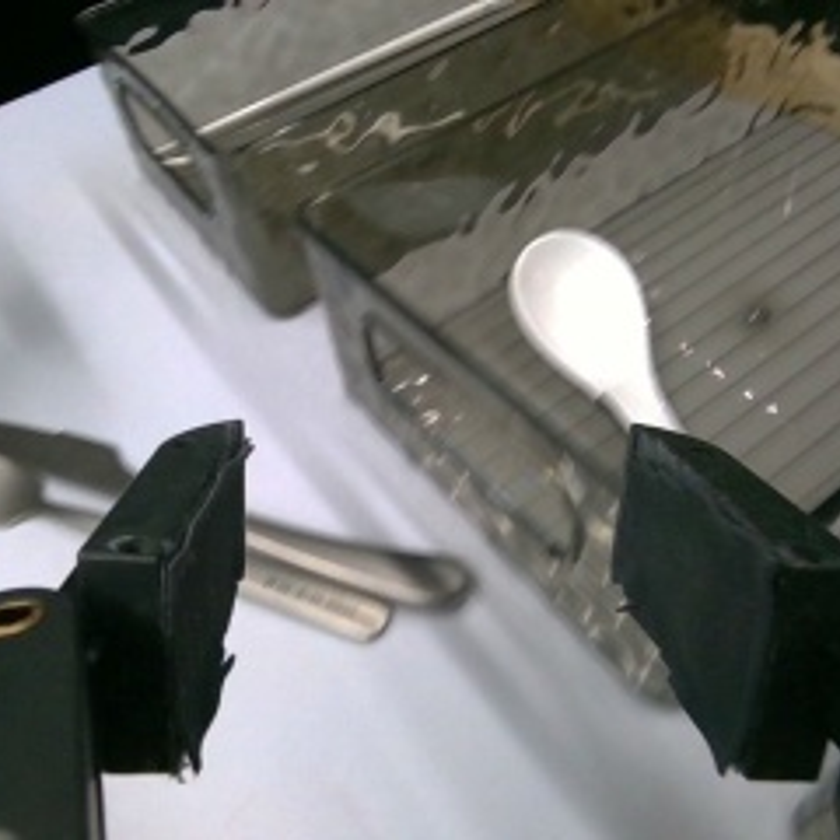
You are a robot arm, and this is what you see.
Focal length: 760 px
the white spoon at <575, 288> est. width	4 centimeters.
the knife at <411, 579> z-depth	22 centimeters.
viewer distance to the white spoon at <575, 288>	26 centimeters.
